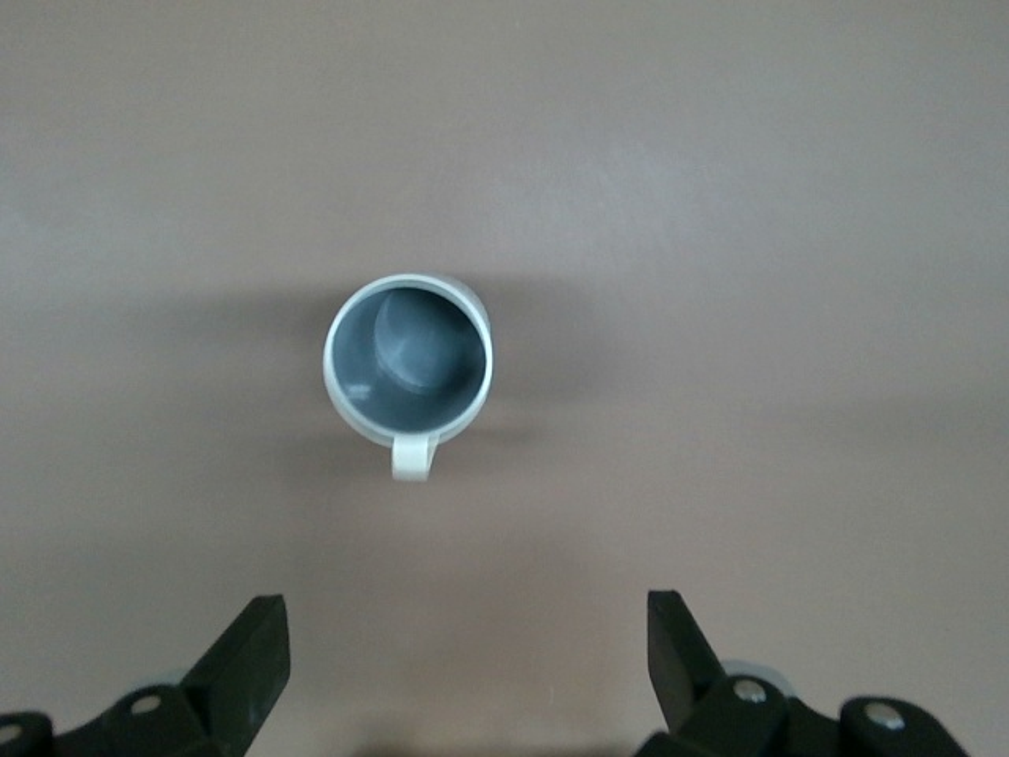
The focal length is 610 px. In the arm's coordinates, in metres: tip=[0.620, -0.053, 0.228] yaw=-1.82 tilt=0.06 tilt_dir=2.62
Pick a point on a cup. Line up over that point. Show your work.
Cup: at (409, 355)
Where the gripper would land: (494, 407)
Error right in the picture ≈ -0.054 m
Error up in the picture ≈ 0.035 m
Picture right, in the arm's axes = (cos(yaw), sin(yaw)) = (cos(-1.82), sin(-1.82)) = (-0.247, -0.969)
Picture up, in the arm's axes = (-sin(yaw), cos(yaw)) = (0.969, -0.247)
Move = error right × picture right + error up × picture up = -0.054 × (-0.247, -0.969) + 0.035 × (0.969, -0.247) = (0.047, 0.044) m
Target = tip + move = (0.620, -0.053) + (0.047, 0.044) = (0.667, -0.009) m
Length of the move = √(0.047² + 0.044²) = 0.064 m
Already lined up (within 0.02 m)? 0.064 ≥ 0.02, so no
